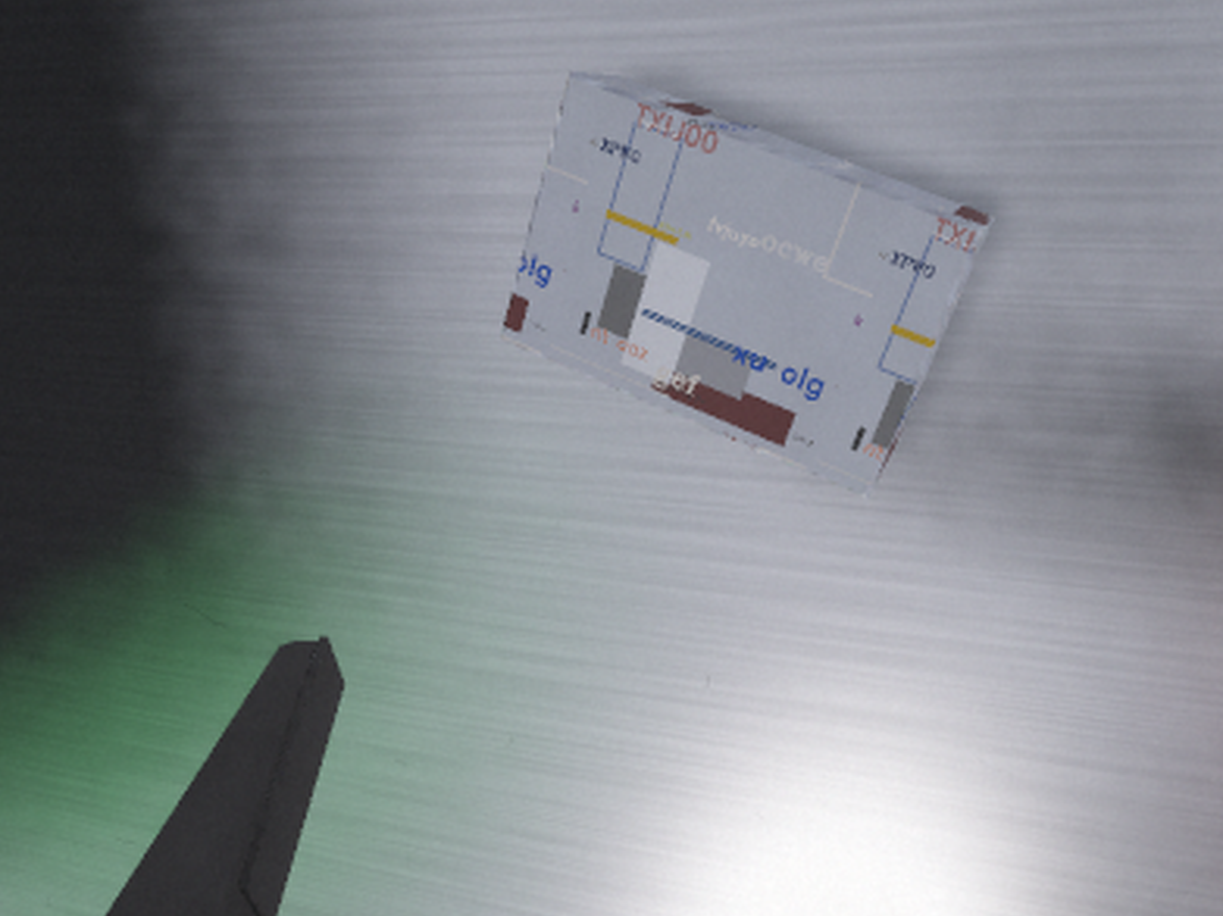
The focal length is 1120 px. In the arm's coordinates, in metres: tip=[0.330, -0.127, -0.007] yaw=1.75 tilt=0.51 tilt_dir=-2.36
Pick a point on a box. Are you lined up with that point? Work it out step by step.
Box: at (739, 276)
Going straight down, the gripper lands at: (905, 453)
Gap right in the picture ≈ -0.026 m
Gap up in the picture ≈ 0.035 m
Picture right, in the arm's axes = (cos(yaw), sin(yaw)) = (cos(1.75), sin(1.75)) = (-0.178, 0.984)
Picture up, in the arm's axes = (-sin(yaw), cos(yaw)) = (-0.984, -0.178)
Move = gap right · picture right + gap up · picture up = -0.026 · (-0.178, 0.984) + 0.035 · (-0.984, -0.178) = (-0.030, -0.032) m
New position = tip + move = (0.330, -0.127) + (-0.030, -0.032) = (0.300, -0.159) m
Length of the move = √((-0.030)² + (-0.032)²) = 0.044 m
Lined up (within 0.02 m)? 0.044 ≥ 0.02, so no
